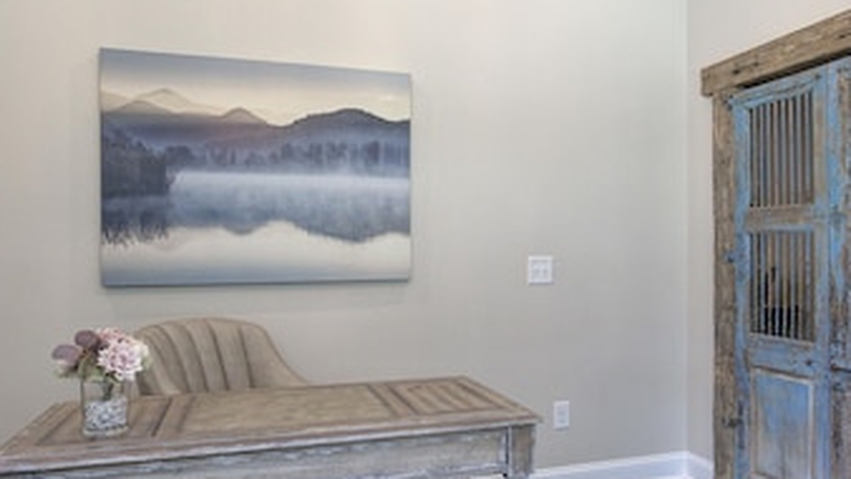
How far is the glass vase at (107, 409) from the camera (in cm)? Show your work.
Edges: (102, 376), (102, 436)
Actual span ≈ 14.8 cm
Span in pixels = 436 - 376 = 60 px
Focal length ≈ 690 px
Depth = focal length · actual span / span in pixels = 690 · 14.8 / 60 = 170.2 cm
